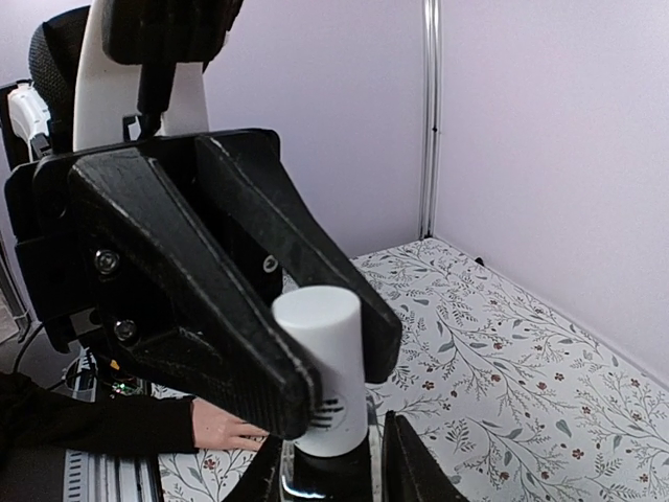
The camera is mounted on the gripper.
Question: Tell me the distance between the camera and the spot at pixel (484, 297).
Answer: about 65.1 cm

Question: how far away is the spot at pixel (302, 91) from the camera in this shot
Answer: about 67.6 cm

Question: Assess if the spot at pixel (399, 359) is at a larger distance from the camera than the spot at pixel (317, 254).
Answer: yes

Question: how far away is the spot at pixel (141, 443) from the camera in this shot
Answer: about 35.2 cm

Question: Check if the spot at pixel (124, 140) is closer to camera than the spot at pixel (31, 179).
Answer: no

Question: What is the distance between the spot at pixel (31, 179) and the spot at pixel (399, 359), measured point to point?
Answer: about 52.2 cm

